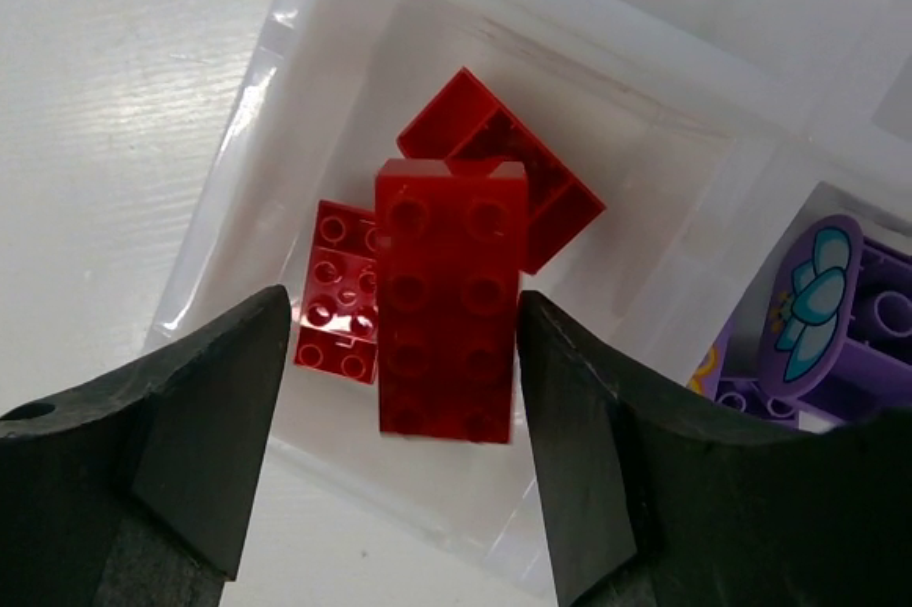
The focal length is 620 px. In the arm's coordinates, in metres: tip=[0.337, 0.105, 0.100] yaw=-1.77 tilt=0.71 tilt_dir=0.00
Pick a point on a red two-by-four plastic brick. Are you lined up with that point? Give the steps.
Red two-by-four plastic brick: at (449, 215)
Going straight down, the gripper lands at: (400, 303)
Gap right in the image ~ 0.014 m
Gap up in the image ~ 0.024 m
Image right, in the arm's axes = (cos(yaw), sin(yaw)) = (cos(-1.77), sin(-1.77)) = (-0.198, -0.980)
Image up, in the arm's axes = (-sin(yaw), cos(yaw)) = (0.980, -0.198)
Move = gap right * image right + gap up * image up = 0.014 * (-0.198, -0.980) + 0.024 * (0.980, -0.198) = (0.021, -0.018) m
Goal = tip + move = (0.337, 0.105) + (0.021, -0.018) = (0.358, 0.087) m
Distance to move = sqrt(0.021**2 + (-0.018)**2) = 0.028 m
Lined up (within 0.02 m)? 0.028 >= 0.02, so no
